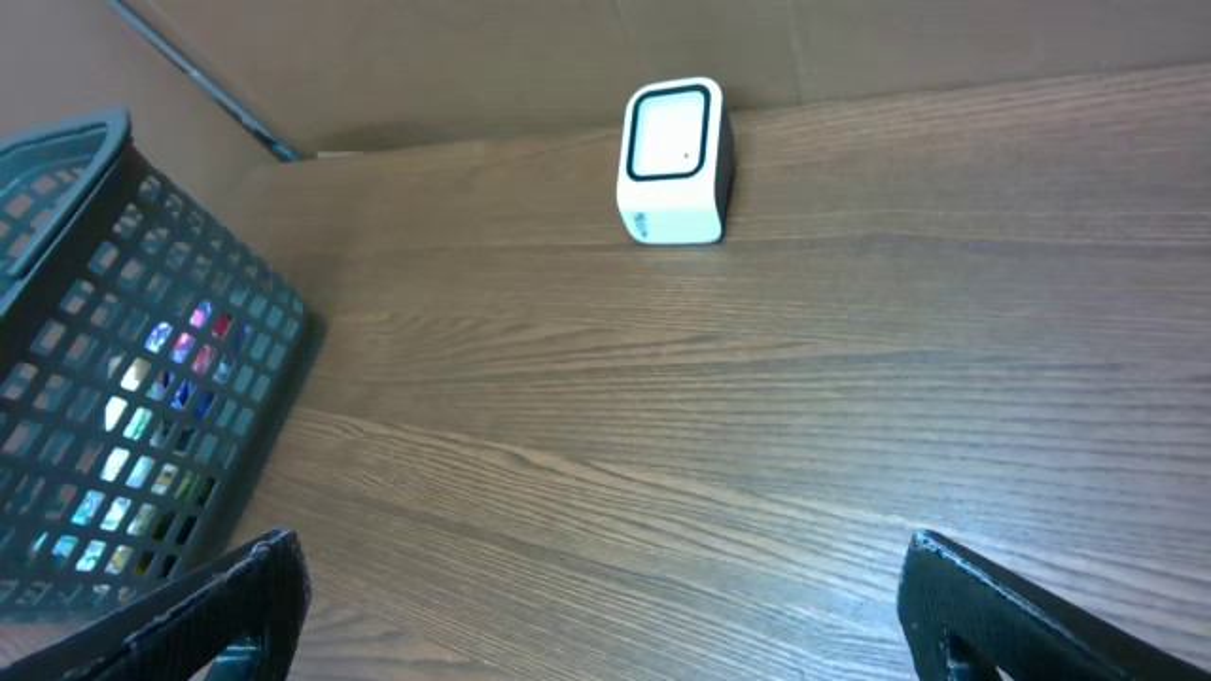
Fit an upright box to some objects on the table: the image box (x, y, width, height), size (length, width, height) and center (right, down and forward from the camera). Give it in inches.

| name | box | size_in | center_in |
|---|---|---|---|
| white cube device | [617, 78, 117, 166] | [4.5, 3.6, 3.5] | [2.7, -5.9, 21.4] |

